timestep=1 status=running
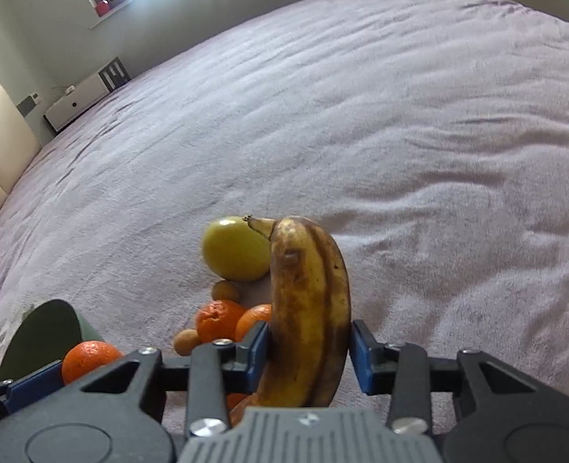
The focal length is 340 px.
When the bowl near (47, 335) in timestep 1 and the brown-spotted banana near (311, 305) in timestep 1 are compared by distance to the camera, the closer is the brown-spotted banana.
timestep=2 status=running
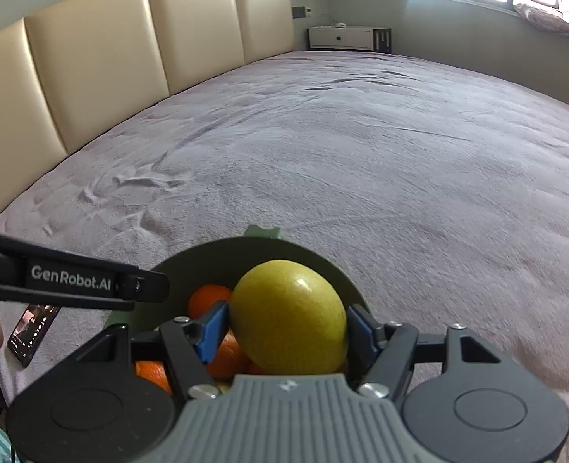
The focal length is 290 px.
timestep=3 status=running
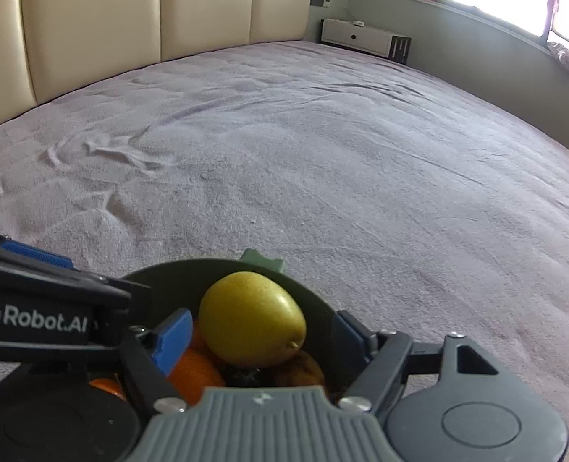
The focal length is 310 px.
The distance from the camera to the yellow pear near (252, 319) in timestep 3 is 169 mm.
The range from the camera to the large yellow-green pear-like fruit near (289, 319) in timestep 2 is 113 mm.
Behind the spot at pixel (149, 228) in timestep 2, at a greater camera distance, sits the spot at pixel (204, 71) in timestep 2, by 697 mm.
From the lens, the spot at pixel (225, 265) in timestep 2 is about 235 mm away.
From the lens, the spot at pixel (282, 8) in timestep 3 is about 1231 mm away.
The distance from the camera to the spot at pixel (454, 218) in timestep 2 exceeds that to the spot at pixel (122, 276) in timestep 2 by 208 mm.
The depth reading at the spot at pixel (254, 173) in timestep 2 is 446 mm.
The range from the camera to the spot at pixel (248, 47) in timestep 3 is 1158 mm.
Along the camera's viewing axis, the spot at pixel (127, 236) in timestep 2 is 371 mm out.
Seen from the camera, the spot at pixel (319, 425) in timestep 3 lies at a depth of 51 mm.
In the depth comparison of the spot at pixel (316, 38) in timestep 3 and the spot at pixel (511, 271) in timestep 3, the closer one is the spot at pixel (511, 271) in timestep 3.
